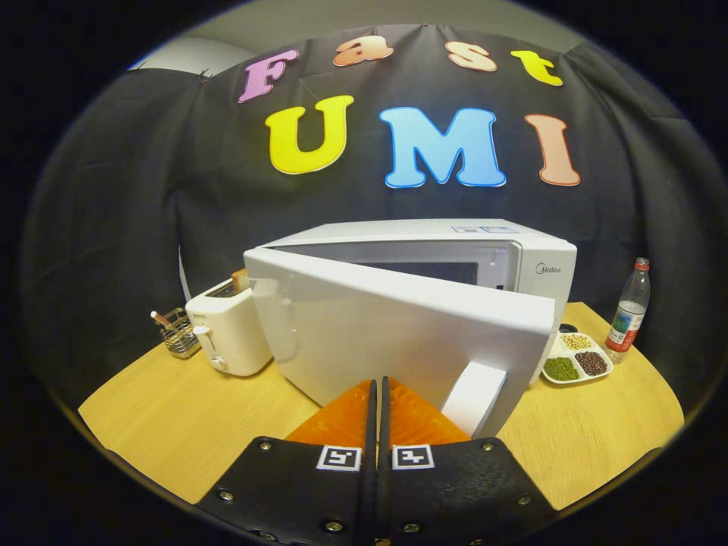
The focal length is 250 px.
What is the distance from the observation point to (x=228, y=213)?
76.6cm

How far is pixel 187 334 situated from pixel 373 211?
0.63 meters

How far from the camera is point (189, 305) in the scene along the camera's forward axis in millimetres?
349

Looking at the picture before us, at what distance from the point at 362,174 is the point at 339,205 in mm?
124

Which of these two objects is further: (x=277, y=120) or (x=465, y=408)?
(x=277, y=120)

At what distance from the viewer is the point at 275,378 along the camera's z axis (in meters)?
0.36

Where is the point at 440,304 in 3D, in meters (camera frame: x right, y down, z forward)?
(0.038, 0.018, 0.121)

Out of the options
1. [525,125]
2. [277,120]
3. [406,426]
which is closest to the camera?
[406,426]

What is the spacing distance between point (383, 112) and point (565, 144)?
1.923 feet

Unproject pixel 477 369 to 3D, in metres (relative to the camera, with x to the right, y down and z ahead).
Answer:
(0.058, 0.057, 0.109)

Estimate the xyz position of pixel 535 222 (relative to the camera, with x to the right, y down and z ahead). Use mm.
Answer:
(487, -174, 576)

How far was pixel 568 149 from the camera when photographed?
0.47 meters

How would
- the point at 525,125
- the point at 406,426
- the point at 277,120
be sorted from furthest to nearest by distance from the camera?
the point at 277,120, the point at 525,125, the point at 406,426

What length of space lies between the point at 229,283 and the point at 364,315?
39.1 centimetres

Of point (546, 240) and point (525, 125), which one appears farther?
point (525, 125)

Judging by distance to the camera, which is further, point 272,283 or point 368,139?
point 368,139

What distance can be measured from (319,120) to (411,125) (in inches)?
11.39

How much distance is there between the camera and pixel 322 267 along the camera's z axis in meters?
0.19

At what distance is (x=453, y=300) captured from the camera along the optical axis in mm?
119

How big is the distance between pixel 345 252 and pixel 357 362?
0.14 meters

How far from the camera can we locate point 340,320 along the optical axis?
0.582ft

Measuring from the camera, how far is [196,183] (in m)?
0.73

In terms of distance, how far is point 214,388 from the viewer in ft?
1.10
